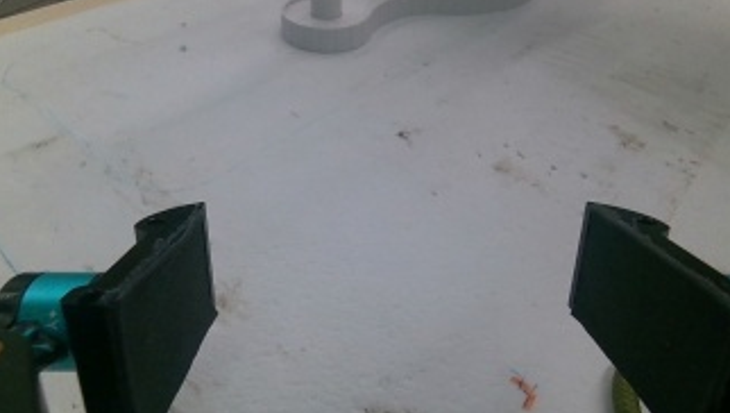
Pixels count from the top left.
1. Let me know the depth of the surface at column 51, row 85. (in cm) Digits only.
26.9
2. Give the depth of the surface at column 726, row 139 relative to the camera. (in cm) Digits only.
26.5
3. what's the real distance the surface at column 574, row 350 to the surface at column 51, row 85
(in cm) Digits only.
29.1
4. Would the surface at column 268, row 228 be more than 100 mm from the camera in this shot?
yes
